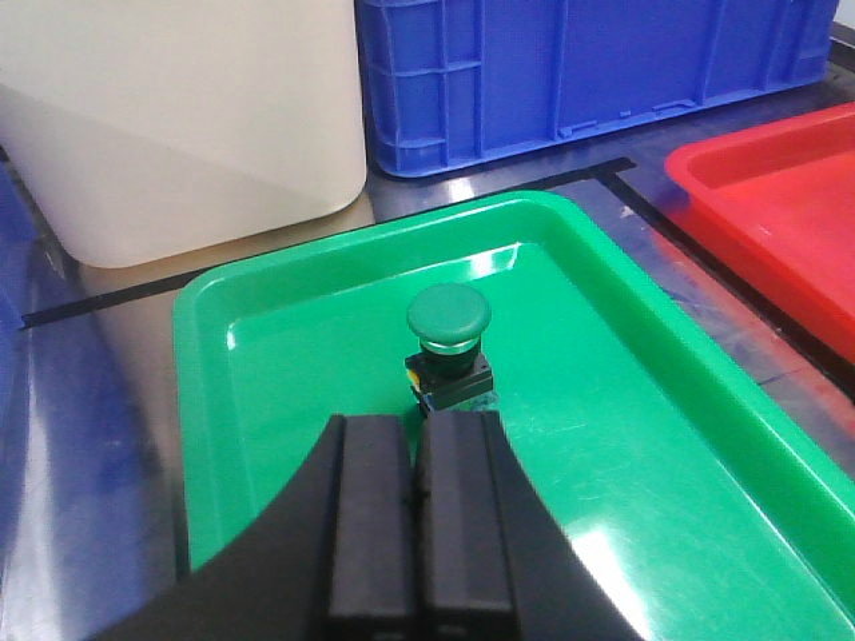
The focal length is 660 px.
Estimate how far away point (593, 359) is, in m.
0.368
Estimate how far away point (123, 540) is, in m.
0.311
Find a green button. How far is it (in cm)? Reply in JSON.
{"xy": [449, 314], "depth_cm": 29.6}
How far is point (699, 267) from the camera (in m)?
0.425
